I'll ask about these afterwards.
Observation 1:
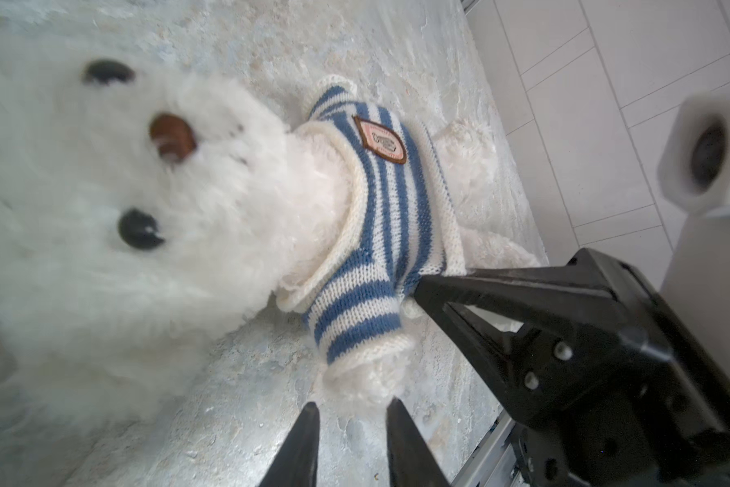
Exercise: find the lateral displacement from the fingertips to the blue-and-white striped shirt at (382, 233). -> 0.7 inches right
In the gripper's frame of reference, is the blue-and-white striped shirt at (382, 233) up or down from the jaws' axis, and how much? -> 1.4 inches up
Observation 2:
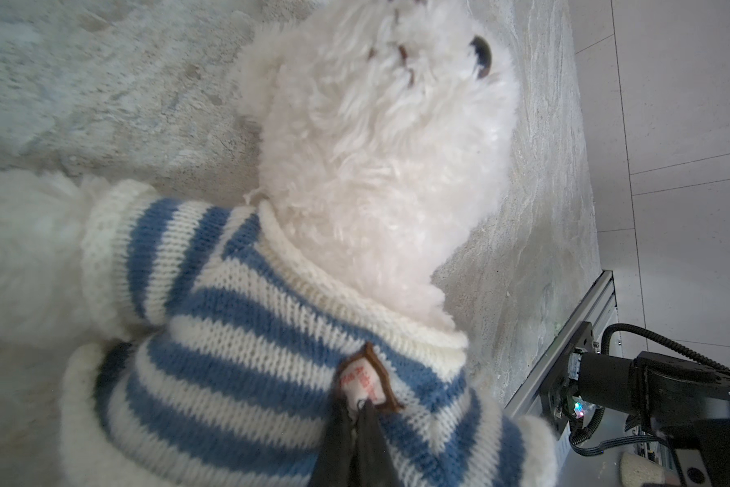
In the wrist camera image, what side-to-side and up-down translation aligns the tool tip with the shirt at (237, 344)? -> 1.2 inches left and 1.3 inches up
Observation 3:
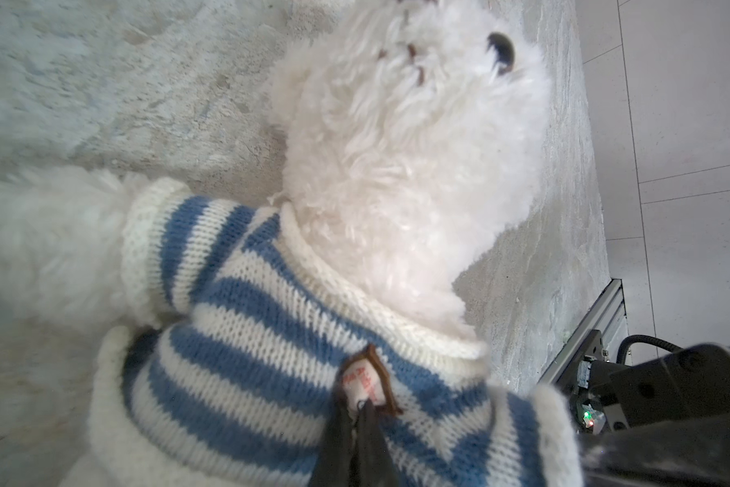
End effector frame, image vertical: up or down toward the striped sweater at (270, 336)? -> Up
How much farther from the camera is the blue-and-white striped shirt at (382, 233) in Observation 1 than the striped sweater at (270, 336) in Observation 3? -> 2.5 inches
